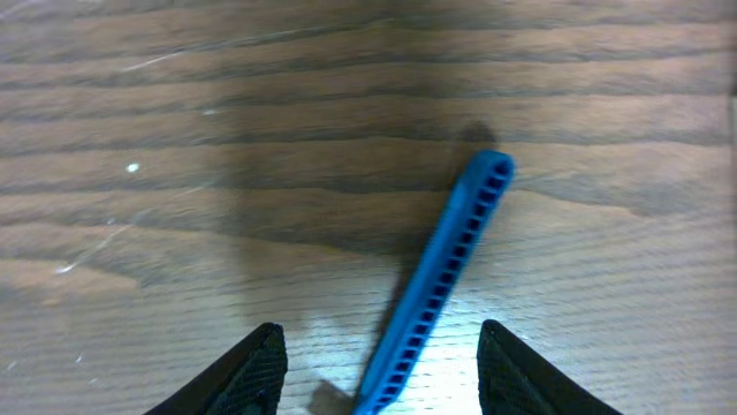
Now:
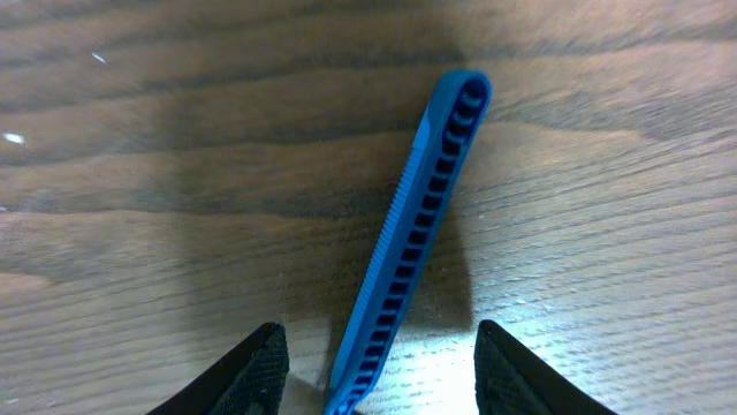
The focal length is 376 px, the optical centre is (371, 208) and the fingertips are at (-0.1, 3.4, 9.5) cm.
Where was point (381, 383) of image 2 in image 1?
[403, 395]
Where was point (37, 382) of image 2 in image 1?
[116, 366]
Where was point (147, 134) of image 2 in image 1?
[238, 174]
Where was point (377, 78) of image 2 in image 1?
[424, 148]
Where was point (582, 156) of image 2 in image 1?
[582, 223]
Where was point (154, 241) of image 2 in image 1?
[231, 259]
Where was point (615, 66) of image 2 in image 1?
[612, 156]
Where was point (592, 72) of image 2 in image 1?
[594, 159]
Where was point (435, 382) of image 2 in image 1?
[446, 398]
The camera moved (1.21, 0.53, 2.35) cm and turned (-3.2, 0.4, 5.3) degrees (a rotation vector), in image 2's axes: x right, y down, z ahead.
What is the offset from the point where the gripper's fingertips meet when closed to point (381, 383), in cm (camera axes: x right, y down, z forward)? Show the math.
In image 1: (403, 395)
Lens distortion: small
Without the rotation = (403, 395) rotated by (3.2, -0.4, -5.3) degrees = (415, 366)
Disparity in x = 415 - 381 = 34 px
Pixels from centre = 415 - 371 = 44 px
Depth = (focal length × move right - pixels from centre × move ahead) / disparity = (376 × 1.21 - 44 × 2.35) / 34 = (454.96 - 103.4) / 34 = 351.56 / 34 = 10.3 cm
Right of the camera = (x - centre x) × depth / focal length = (381 - 371) × 10.3 / 376 = 0.3 cm
Down from the camera = (y - centre y) × depth / focal length = (383 - 208) × 10.3 / 376 = 4.8 cm
Offset = (right, down, depth) - fingertips = (0.3, 4.8, 10.3) - (-0.1, 3.4, 9.5) = (0.4, 1.4, 0.8) cm
Between the fingers? maybe
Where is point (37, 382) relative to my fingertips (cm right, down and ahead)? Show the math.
In image 1: (116, 366)
Lens distortion: small
Without the rotation = (116, 366) rotated by (3.2, -0.4, -5.3) degrees = (133, 365)
Disparity in x = 133 - 37 = 96 px
Pixels from centre = 133 - 371 = -238 px
Depth = (focal length × move right - pixels from centre × move ahead) / disparity = (376 × 1.21 - (-238) × 2.35) / 96 = (454.96 - (-559.3)) / 96 = 1014.26 / 96 = 10.6 cm
Right of the camera ≈ -9.6 cm
Down from the camera ≈ 4.9 cm
Offset = (right, down, depth) - fingertips = (-9.6, 4.9, 10.6) - (-0.1, 3.4, 9.5) = (-9.5, 1.5, 1.1) cm
Between the fingers? no
